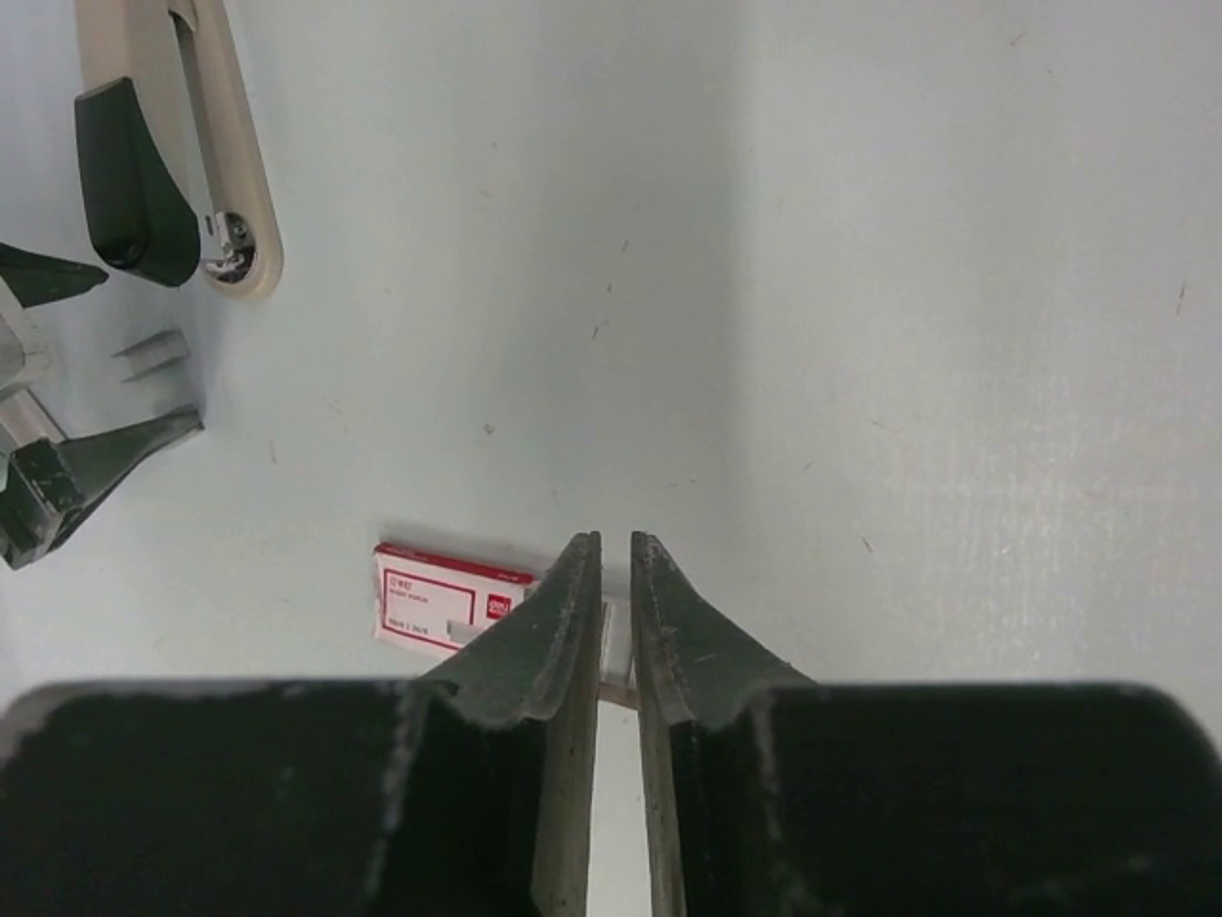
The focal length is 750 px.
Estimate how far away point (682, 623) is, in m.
0.10
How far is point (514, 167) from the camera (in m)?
0.27
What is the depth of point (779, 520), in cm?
25.7
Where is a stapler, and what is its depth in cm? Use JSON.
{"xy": [134, 132], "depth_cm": 25.1}
